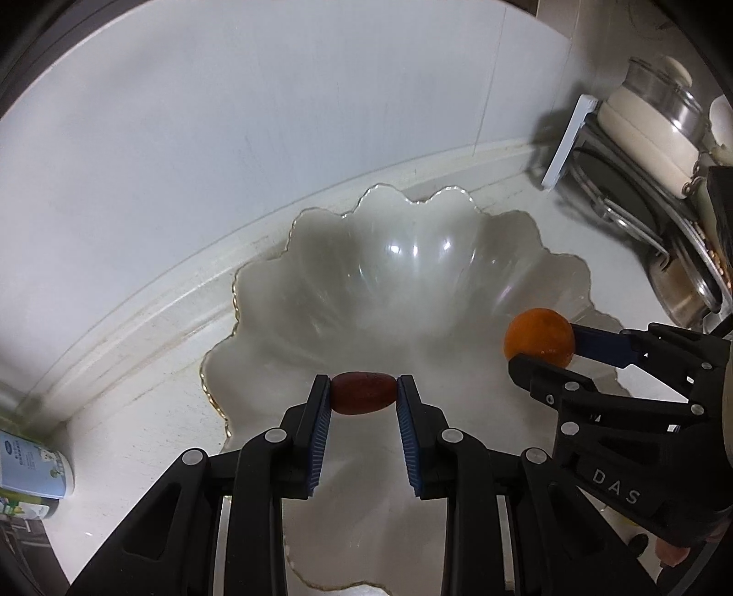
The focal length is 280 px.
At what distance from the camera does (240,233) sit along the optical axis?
201mm

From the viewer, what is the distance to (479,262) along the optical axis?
0.726 ft

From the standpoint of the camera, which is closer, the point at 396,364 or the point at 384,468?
the point at 384,468

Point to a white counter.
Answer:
(138, 413)

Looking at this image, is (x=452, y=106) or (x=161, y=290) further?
(x=452, y=106)

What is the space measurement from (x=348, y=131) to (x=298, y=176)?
0.171ft

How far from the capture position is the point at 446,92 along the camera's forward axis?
18.9 centimetres

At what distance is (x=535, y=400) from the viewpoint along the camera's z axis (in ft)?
0.602

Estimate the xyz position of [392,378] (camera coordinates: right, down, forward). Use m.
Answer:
(0.013, 0.029, 0.119)

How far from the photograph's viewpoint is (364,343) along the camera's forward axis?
21.1 centimetres

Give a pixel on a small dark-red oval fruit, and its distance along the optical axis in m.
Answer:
[363,393], 0.112 m

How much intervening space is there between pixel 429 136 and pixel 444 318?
173 mm

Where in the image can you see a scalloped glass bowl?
(321,257)

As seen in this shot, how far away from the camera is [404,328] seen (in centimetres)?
21.8

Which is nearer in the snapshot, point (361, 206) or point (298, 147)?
point (298, 147)

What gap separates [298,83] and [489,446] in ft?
0.910

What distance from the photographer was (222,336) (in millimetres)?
222

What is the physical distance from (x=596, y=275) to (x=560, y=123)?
286 mm

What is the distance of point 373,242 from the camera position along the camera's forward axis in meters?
0.216

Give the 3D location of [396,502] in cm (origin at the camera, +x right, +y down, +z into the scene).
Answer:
(2.2, 12.6, 15.5)
